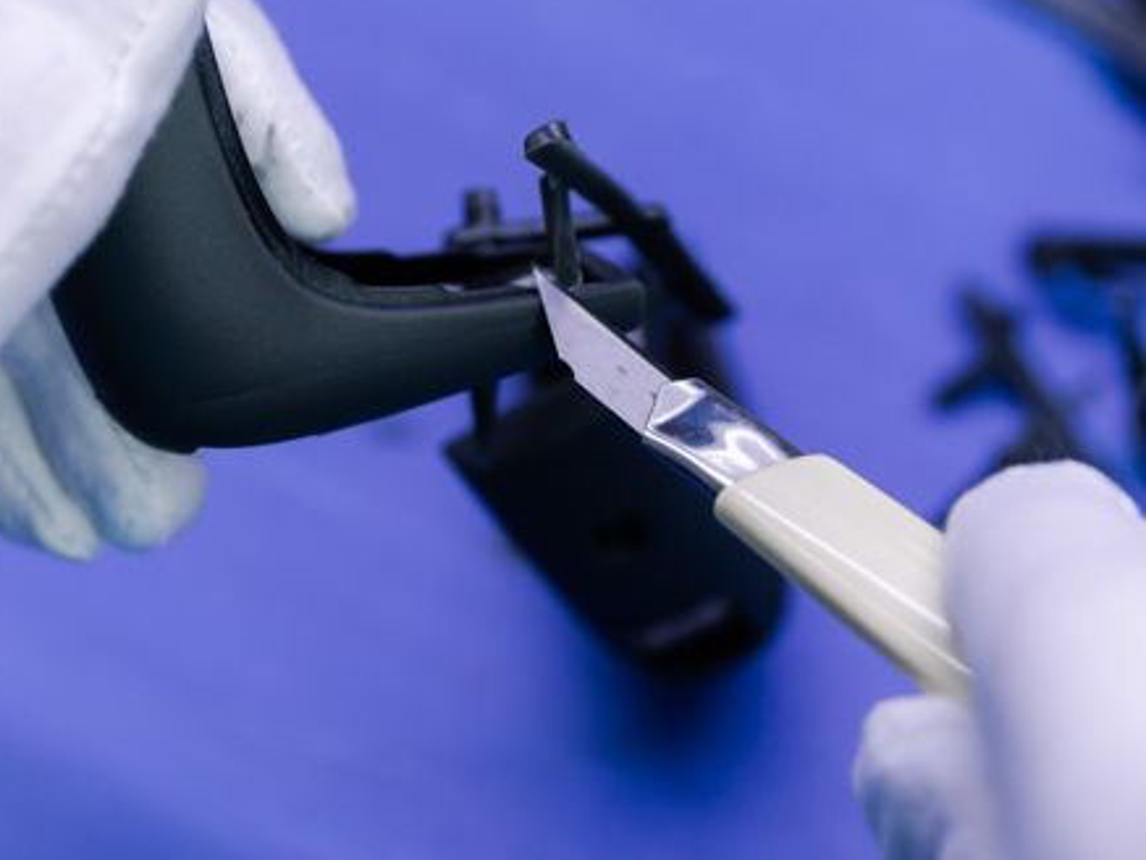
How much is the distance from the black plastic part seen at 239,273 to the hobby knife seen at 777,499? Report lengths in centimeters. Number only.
7
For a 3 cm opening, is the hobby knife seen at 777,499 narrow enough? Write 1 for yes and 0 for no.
1
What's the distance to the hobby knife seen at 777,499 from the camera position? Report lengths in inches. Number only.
9
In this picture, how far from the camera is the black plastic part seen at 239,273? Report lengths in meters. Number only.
0.25
